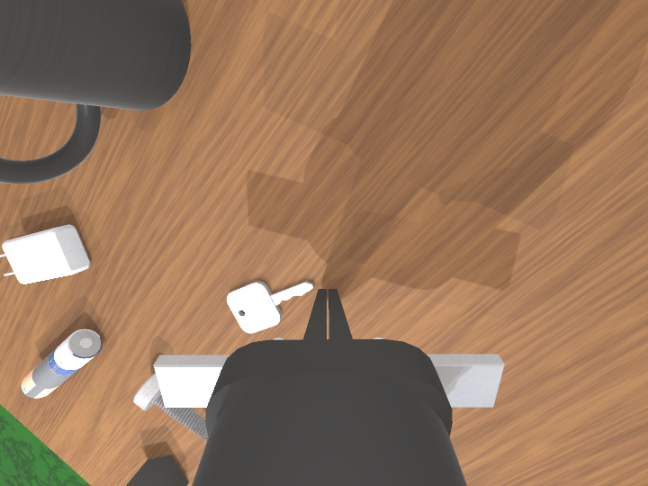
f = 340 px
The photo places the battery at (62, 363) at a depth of 0.220 meters.
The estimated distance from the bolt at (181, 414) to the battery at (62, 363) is 0.086 meters.
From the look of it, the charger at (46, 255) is 0.200 meters from the camera.
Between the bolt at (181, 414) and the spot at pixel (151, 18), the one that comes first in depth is the spot at pixel (151, 18).
